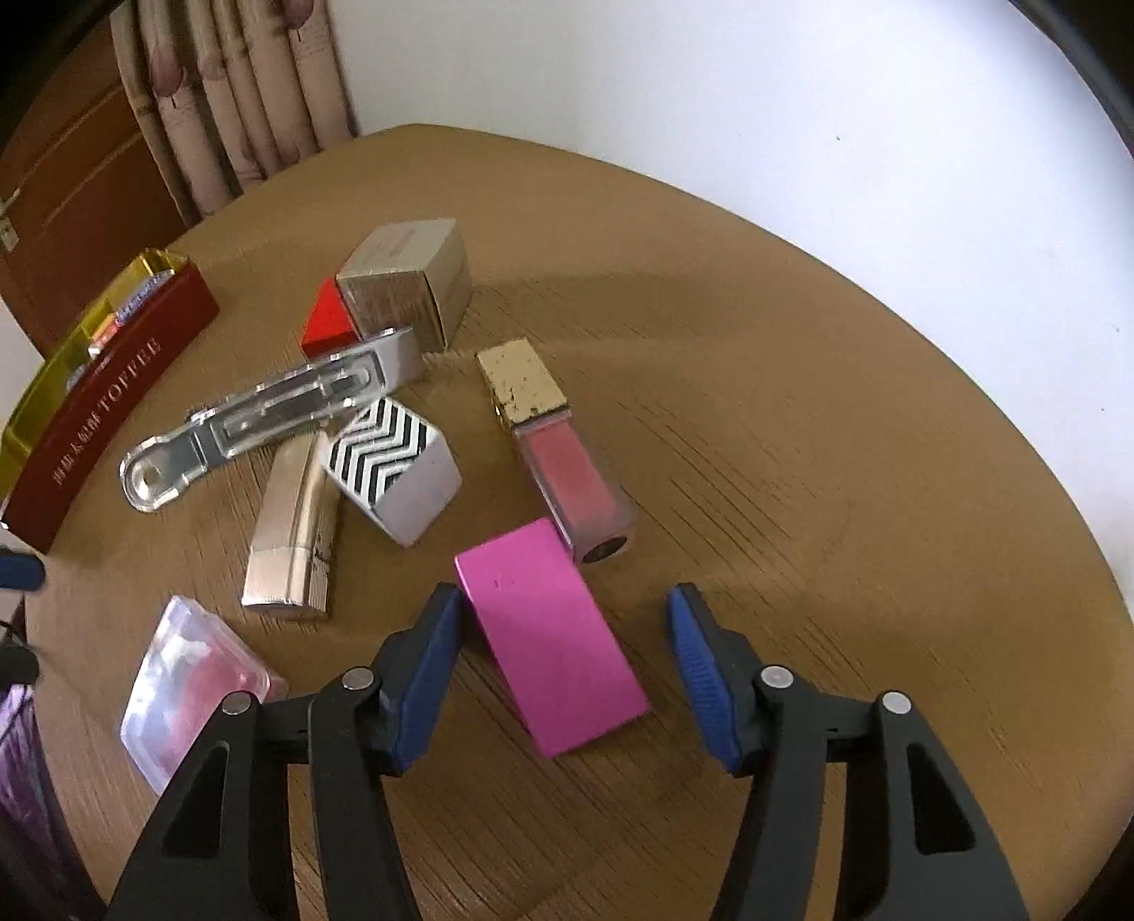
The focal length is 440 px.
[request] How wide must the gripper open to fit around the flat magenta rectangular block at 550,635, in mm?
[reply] roughly 31 mm
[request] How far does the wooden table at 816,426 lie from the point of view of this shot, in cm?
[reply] It's about 16.1 cm away.
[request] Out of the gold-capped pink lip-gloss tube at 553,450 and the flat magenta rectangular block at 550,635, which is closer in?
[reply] Closer: the flat magenta rectangular block
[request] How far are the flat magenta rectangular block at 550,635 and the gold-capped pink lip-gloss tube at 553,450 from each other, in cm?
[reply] roughly 5.4 cm
